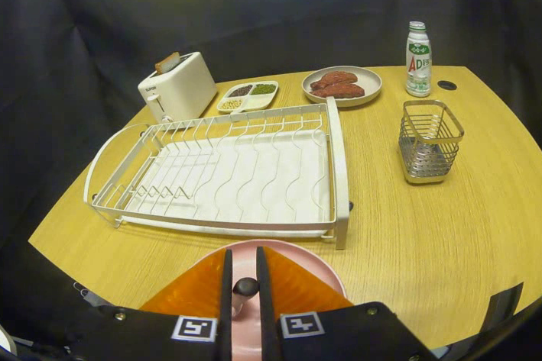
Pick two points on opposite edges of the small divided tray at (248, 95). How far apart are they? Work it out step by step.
Actual size ≈ 15.8 cm
Opposite edges: (219, 101), (277, 93)
Size in the image = √((277 − 219)² + (101 − 93)²) = 59 px
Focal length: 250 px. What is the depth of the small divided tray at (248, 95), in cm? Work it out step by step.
Depth = focal length × actual size ÷ size in the image = 250 × 15.8 ÷ 59 = 66.9 cm
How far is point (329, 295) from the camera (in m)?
0.087
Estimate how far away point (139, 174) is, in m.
0.502
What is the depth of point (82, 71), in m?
0.855
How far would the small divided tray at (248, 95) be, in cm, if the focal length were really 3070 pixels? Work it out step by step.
Depth = focal length × actual size ÷ size in the image = 3070 × 15.8 ÷ 59 = 822.1 cm
